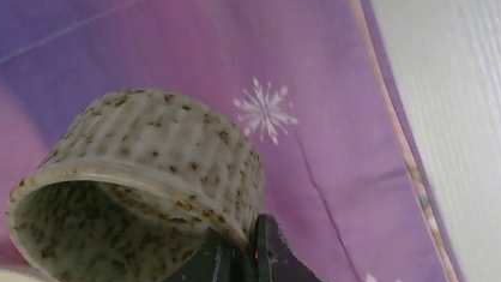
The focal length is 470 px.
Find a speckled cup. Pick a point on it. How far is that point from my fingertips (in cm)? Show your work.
Where the fingertips would meet: pixel (247, 220), depth ≈ 14.9 cm
Speckled cup: pixel (151, 169), depth ≈ 11.2 cm
Forward = object depth - fingertip depth = 11.2 - 14.9 = -3.7 cm
Right of the fingertips ≈ -2.2 cm
Down from the fingertips ≈ -1.7 cm
Total distance = sqrt(forward^2 + right^2 + down^2) = sqrt((-3.7)^2 + (-2.2)^2 + (-1.7)^2) = 4.6 cm
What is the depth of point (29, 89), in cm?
27.9
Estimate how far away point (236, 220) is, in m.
0.122
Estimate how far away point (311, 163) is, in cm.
25.3
